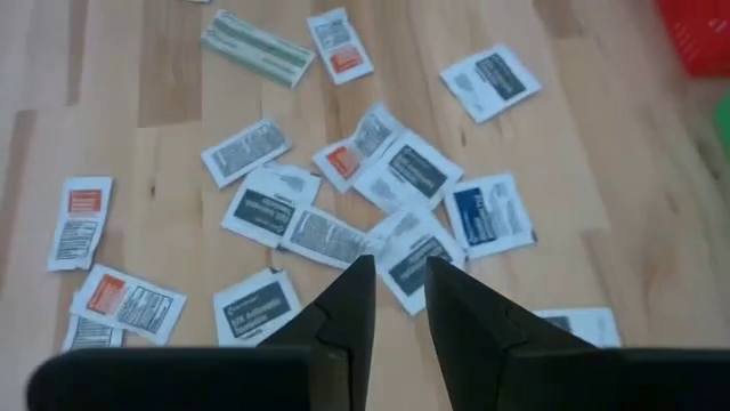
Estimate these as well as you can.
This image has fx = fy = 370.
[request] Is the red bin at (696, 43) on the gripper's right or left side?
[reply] right
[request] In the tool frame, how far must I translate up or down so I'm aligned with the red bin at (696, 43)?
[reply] 73 mm up
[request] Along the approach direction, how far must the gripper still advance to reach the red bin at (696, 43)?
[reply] roughly 185 mm
